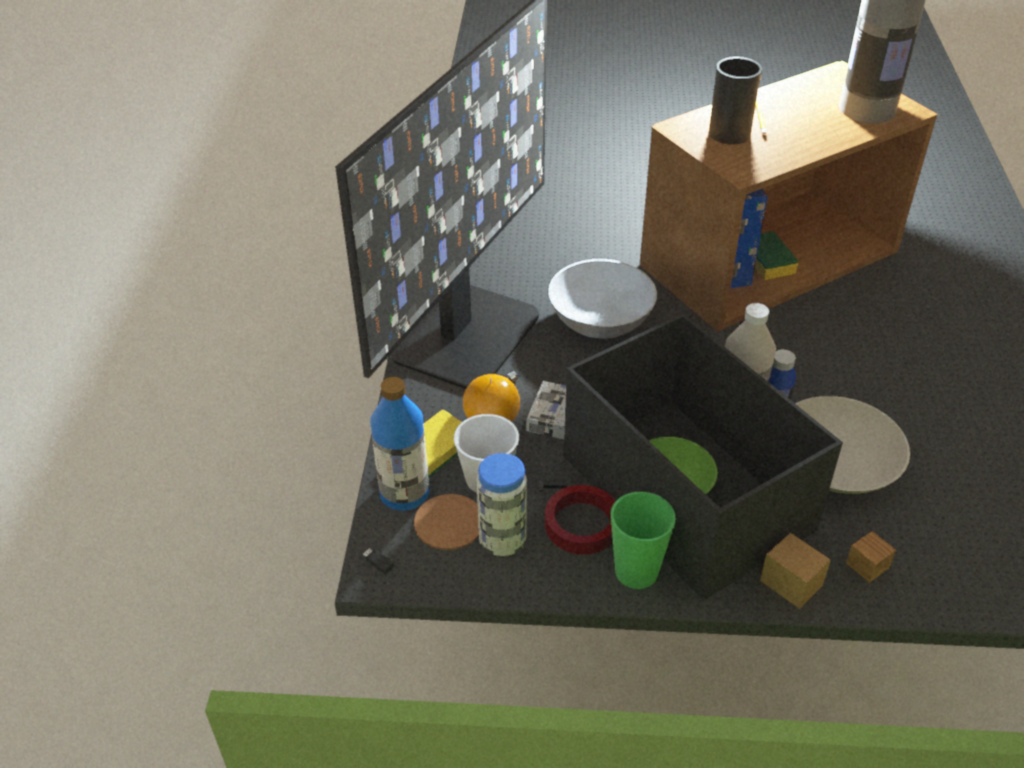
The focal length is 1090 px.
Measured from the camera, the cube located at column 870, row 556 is 1.37 m away.
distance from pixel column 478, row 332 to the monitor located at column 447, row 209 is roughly 0.26 m
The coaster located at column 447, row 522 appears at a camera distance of 1.46 m.
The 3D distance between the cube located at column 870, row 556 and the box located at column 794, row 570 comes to 0.11 m.
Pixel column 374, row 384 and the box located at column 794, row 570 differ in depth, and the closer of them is the box located at column 794, row 570.
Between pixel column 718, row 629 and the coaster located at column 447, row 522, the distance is 0.38 m.
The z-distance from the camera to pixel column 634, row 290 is 1.78 m.
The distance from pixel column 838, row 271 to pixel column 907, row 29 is 0.41 m.
